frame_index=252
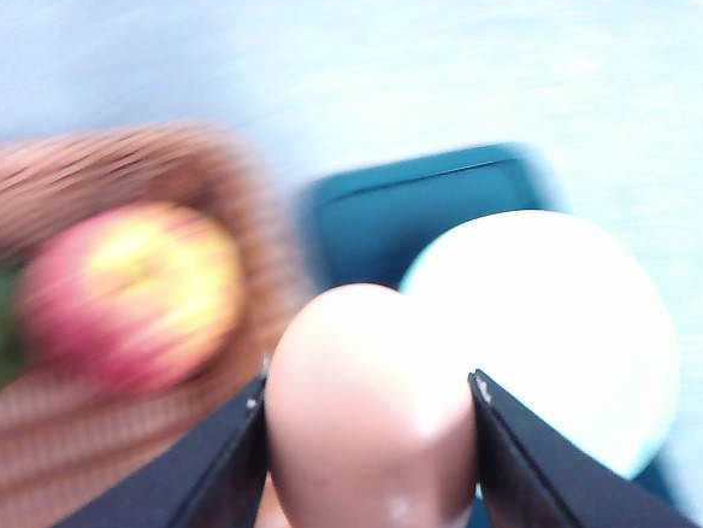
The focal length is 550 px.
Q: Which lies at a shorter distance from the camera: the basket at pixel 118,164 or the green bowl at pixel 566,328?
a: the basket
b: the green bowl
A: a
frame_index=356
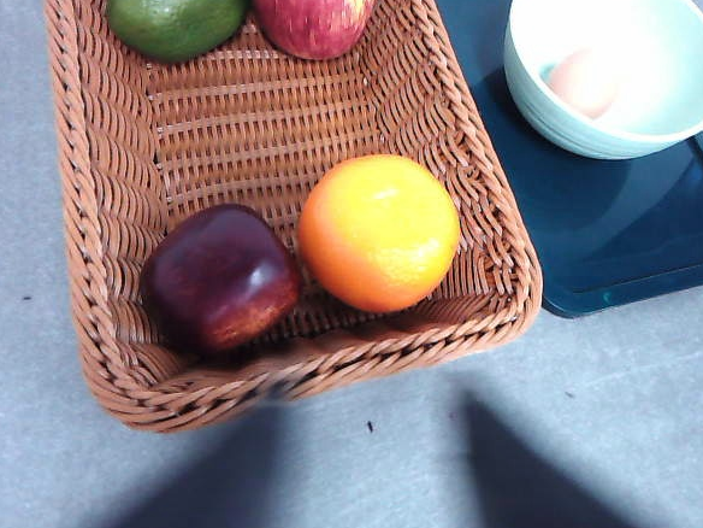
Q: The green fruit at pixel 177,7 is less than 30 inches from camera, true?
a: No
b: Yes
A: b
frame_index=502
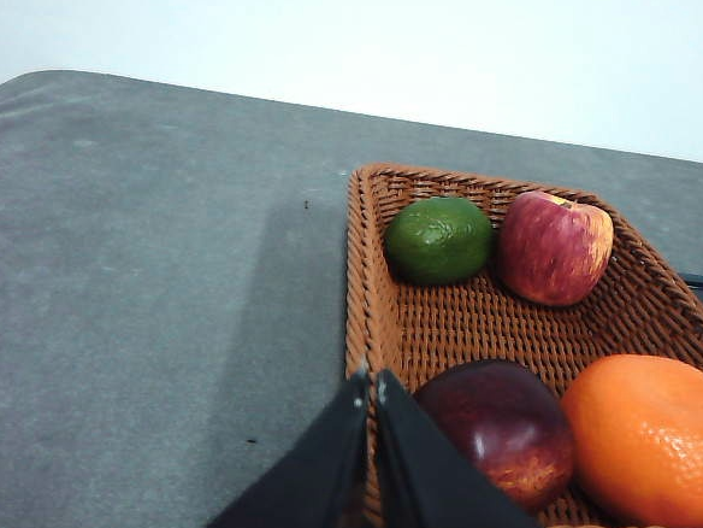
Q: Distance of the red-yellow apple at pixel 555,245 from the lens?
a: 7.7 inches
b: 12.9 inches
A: b
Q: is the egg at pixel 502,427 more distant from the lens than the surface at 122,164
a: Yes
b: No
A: b
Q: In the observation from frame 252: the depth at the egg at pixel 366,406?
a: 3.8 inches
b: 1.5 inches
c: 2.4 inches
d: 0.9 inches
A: a
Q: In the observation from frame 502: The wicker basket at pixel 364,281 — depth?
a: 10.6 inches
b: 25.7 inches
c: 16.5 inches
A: a
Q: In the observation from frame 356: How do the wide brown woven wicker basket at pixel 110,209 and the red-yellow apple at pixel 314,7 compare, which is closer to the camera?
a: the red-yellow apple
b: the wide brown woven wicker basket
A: b
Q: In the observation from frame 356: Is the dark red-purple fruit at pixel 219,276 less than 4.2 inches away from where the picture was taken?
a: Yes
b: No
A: b
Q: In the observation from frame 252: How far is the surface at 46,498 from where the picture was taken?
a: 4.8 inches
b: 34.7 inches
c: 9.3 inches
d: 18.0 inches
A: c
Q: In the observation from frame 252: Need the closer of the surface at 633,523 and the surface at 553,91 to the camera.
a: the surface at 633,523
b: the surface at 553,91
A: a
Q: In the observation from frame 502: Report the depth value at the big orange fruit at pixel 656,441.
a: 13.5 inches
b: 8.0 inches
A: b
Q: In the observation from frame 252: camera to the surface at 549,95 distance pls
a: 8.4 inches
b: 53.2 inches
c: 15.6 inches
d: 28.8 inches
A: c
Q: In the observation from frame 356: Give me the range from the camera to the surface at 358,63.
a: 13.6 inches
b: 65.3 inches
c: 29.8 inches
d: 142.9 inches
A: a
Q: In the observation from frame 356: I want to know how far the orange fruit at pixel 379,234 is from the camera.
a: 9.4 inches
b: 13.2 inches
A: a
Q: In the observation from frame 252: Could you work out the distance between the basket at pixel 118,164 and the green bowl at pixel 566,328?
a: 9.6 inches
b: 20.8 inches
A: a
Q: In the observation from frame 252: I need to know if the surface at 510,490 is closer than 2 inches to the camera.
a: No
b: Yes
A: a
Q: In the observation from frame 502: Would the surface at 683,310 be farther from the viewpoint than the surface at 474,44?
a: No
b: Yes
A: a
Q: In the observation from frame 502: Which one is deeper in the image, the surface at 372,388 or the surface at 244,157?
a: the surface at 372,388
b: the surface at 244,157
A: b
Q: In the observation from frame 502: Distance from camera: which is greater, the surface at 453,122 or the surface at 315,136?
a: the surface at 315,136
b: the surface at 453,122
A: b
